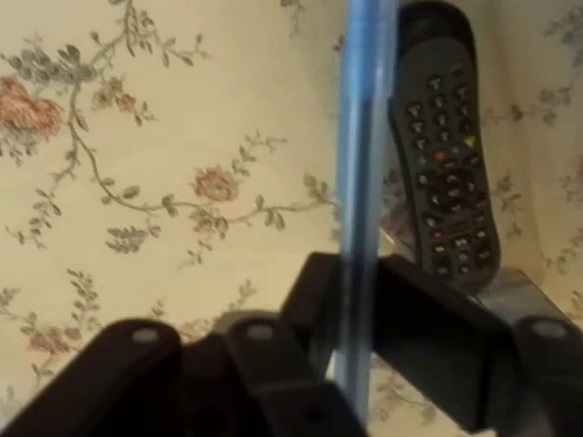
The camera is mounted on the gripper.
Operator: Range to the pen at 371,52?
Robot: About 15.3 centimetres
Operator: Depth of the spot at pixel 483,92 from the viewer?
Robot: About 43.3 centimetres
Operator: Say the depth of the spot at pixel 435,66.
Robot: About 38.5 centimetres
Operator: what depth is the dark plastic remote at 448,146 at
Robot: About 41.4 centimetres
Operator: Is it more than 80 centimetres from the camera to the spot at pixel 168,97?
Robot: No
